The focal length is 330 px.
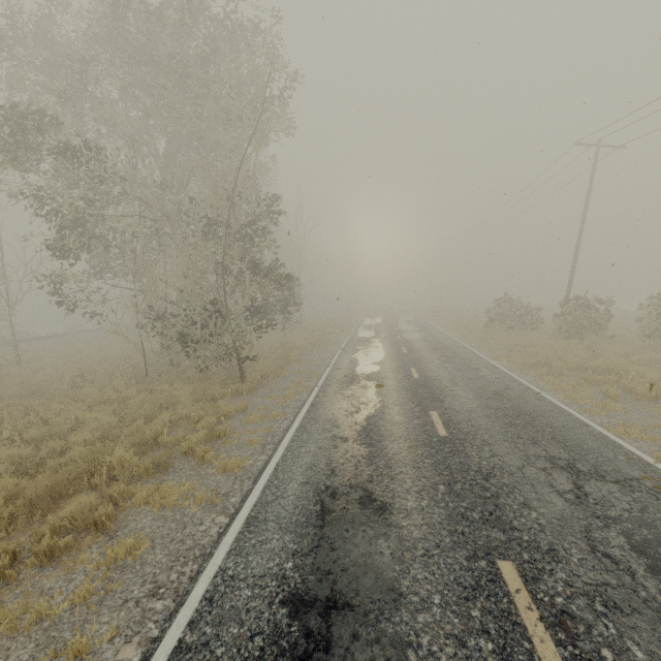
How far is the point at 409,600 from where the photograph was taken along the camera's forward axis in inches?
140

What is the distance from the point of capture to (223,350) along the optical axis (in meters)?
12.7

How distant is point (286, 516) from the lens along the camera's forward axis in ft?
16.7

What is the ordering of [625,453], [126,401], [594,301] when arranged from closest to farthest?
[625,453], [126,401], [594,301]

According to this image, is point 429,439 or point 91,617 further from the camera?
point 429,439

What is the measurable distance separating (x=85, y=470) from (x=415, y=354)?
13564mm

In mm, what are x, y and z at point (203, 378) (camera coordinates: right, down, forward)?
(-5309, 2015, 13867)

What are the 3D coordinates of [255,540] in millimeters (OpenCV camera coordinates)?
(-1057, 2966, 4664)

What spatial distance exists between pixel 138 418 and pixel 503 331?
2278cm

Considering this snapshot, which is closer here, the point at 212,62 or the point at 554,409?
the point at 554,409

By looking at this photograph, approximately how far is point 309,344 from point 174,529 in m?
18.1

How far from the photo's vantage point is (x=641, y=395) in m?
9.91

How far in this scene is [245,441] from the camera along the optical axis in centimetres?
828

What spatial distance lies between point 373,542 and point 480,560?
132 centimetres

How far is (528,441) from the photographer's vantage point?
701 cm

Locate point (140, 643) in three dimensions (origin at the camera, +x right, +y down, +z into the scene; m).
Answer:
(-2.00, 3.31, 3.49)

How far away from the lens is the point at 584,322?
17891 millimetres

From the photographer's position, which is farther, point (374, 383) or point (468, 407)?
point (374, 383)

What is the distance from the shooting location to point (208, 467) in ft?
23.3

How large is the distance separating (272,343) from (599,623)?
21.6 meters

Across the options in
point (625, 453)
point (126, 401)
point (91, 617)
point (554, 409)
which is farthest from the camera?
point (126, 401)

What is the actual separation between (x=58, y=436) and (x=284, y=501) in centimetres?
726
